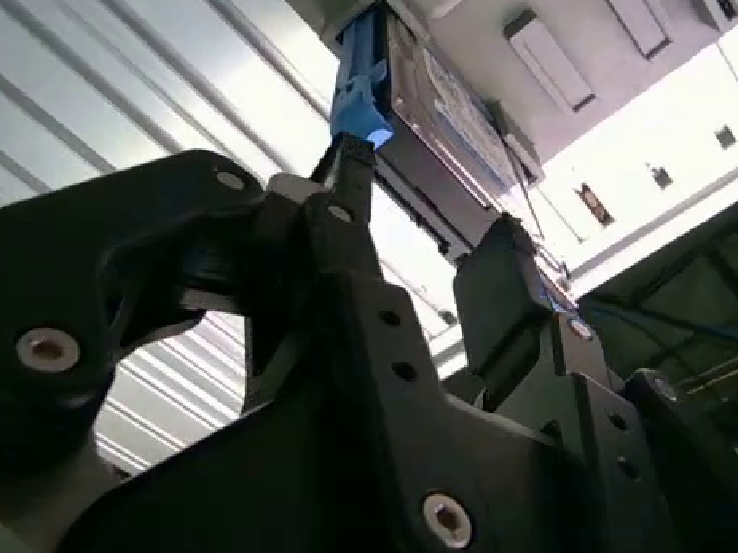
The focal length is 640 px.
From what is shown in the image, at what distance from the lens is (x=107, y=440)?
0.507 metres

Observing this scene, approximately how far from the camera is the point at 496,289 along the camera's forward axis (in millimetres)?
137

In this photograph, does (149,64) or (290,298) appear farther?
(149,64)

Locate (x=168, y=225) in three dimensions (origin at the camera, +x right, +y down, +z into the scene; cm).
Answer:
(-2.9, -0.7, 9.0)

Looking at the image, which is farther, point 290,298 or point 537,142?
point 537,142

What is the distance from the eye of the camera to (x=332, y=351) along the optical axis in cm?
8.5

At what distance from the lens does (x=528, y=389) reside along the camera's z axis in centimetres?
11.0

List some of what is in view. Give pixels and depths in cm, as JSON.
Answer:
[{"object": "disk", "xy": [412, 104], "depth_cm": 19.2}]

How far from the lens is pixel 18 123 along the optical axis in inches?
13.76

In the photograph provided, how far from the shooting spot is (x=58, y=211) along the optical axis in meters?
0.082

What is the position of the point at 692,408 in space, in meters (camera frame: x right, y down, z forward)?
(0.057, 0.023, 0.110)

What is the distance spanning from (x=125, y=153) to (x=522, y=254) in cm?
28.9

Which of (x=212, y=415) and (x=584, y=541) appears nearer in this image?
(x=584, y=541)

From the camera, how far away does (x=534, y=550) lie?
73mm

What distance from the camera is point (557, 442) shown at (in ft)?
0.303

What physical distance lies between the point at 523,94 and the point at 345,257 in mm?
256

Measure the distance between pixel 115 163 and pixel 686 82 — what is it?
321 millimetres
